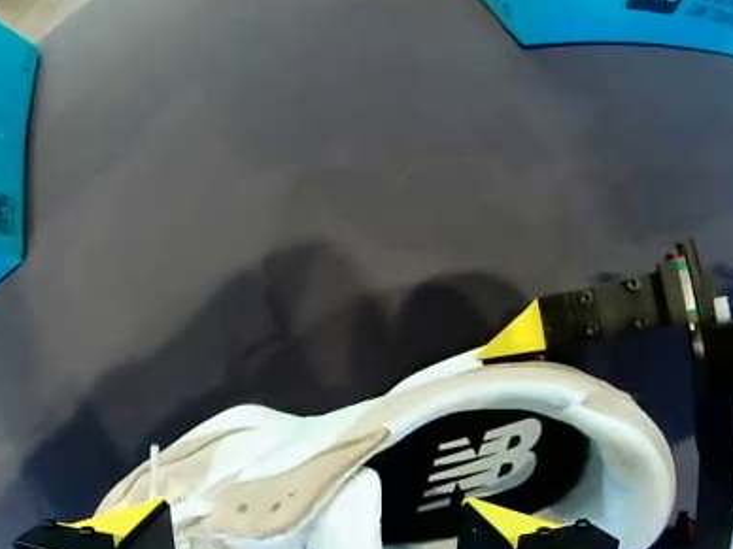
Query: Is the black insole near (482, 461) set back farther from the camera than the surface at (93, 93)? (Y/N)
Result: N
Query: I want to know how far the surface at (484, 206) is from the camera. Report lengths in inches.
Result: approx. 8.2 in
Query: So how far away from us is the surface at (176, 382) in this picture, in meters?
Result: approx. 0.209 m
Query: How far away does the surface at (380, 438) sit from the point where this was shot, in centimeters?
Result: approx. 10.6 cm
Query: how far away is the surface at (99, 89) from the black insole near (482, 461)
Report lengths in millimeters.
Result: approx. 389 mm
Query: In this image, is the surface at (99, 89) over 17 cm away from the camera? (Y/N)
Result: Y
